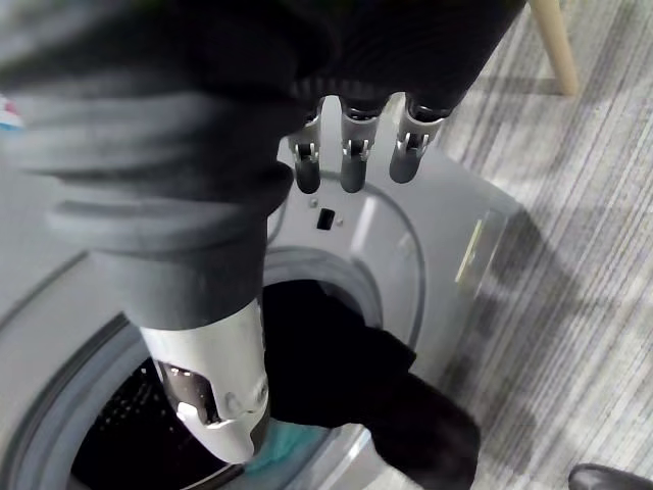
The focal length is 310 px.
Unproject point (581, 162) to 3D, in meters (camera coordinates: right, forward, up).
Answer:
(0.385, 0.449, 0.137)

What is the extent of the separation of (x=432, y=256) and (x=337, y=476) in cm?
32.2

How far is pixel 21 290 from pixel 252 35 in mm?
141

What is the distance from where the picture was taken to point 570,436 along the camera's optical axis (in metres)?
0.448

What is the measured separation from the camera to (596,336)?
0.432m

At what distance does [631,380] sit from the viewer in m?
0.406

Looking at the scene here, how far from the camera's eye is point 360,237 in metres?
0.265

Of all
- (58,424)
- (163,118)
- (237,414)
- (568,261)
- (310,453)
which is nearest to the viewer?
(163,118)

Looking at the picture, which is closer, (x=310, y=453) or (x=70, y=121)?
(x=70, y=121)

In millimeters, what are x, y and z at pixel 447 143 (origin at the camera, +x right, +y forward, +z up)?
(244, 582, 214)

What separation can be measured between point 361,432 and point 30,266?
421 millimetres

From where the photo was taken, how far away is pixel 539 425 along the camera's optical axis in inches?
18.71

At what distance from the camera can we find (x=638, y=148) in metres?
0.405

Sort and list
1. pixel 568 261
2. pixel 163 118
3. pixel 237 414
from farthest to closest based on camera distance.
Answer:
pixel 568 261 → pixel 237 414 → pixel 163 118

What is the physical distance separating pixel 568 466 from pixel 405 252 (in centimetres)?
44.0

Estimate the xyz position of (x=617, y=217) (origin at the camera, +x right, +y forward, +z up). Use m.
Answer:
(0.413, 0.420, 0.053)

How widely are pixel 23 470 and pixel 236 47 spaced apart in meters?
0.220

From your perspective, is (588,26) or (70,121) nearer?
(70,121)

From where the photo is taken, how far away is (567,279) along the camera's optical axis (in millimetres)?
456

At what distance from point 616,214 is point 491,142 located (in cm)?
21.1

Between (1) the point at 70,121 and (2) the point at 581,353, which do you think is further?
(2) the point at 581,353

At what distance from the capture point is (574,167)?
0.453m

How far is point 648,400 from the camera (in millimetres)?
393
